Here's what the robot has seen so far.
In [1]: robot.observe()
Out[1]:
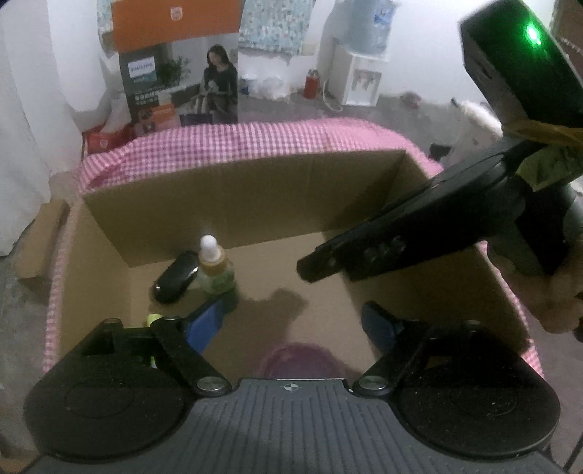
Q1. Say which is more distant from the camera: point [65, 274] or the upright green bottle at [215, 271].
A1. The upright green bottle at [215, 271].

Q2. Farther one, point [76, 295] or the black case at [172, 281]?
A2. The black case at [172, 281].

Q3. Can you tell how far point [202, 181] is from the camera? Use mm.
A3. 210 mm.

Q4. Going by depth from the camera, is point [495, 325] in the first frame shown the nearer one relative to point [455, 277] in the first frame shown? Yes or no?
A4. Yes.

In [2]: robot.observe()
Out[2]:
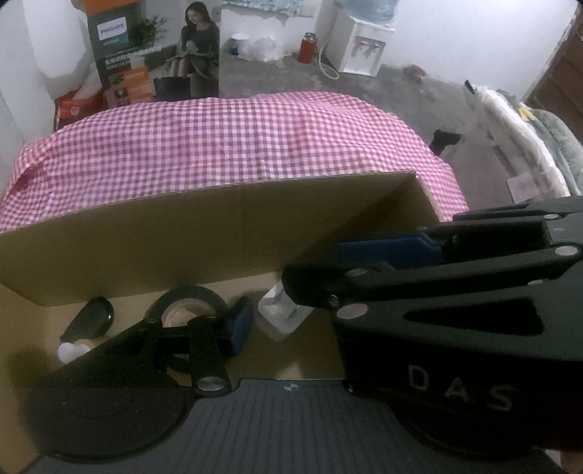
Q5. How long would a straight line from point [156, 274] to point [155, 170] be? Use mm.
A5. 130 mm.

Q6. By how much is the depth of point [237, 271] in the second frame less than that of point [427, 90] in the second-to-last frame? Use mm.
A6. 1487 mm.

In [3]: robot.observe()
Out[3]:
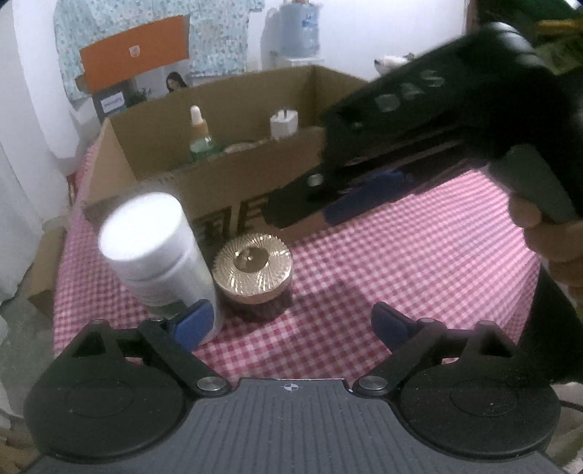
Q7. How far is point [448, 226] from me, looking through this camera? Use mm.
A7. 257 mm.

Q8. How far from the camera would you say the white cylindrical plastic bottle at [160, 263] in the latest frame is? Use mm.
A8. 113 mm.

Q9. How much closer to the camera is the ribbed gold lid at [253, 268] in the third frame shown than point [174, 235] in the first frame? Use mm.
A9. 69 mm.

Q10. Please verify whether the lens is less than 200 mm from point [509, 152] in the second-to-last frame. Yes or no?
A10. No.

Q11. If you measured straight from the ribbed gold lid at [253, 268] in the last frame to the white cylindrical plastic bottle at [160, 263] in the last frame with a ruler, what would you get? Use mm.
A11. 72 mm.

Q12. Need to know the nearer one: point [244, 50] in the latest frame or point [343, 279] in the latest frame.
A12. Point [343, 279] in the latest frame.

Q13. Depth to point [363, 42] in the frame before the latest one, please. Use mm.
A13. 1137 mm.

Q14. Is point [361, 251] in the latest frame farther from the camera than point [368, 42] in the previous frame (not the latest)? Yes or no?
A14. No.

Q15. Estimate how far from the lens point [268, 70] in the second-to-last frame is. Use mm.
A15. 1188 mm.

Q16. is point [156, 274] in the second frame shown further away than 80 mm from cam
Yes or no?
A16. Yes.

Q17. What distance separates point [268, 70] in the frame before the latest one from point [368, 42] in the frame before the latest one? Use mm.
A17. 561 mm.

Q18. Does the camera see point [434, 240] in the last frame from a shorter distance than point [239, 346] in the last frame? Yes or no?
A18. No.

